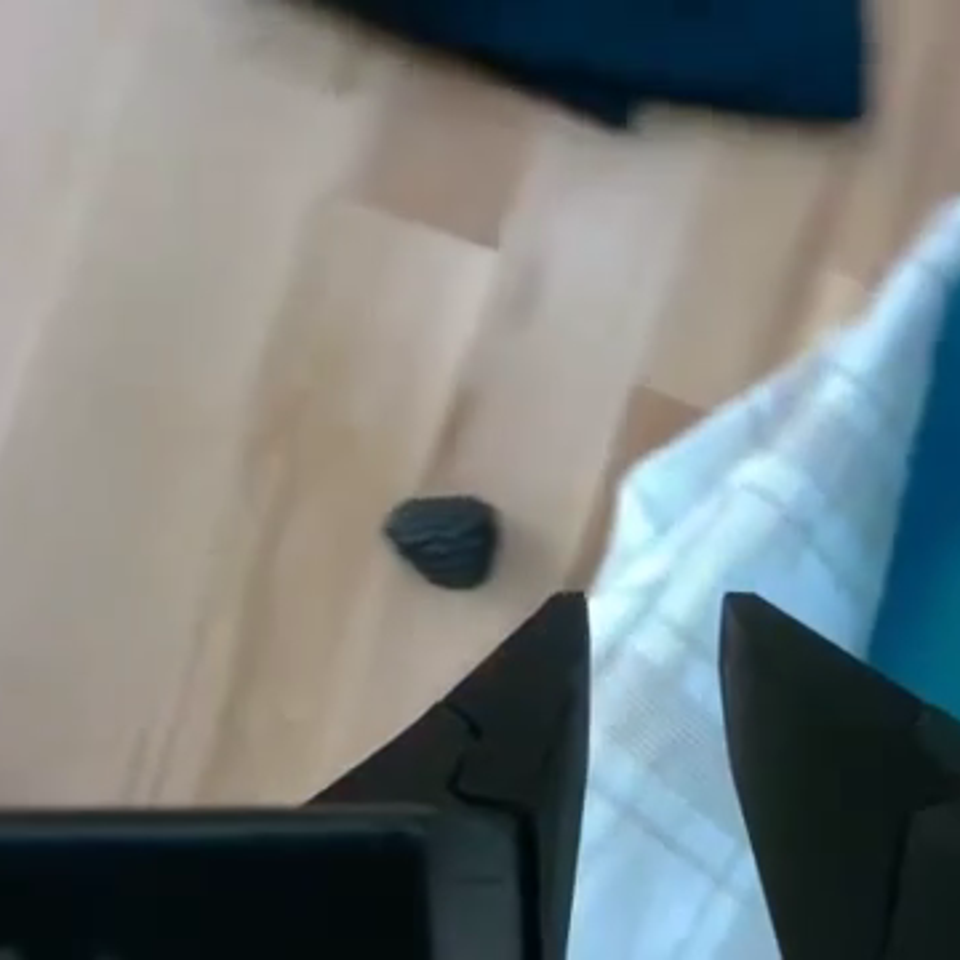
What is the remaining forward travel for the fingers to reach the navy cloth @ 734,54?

Approx. 0.154 m.

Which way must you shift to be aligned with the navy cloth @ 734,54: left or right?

Right.

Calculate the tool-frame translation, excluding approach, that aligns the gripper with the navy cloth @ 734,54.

Right by 0.027 m; up by 0.085 m.

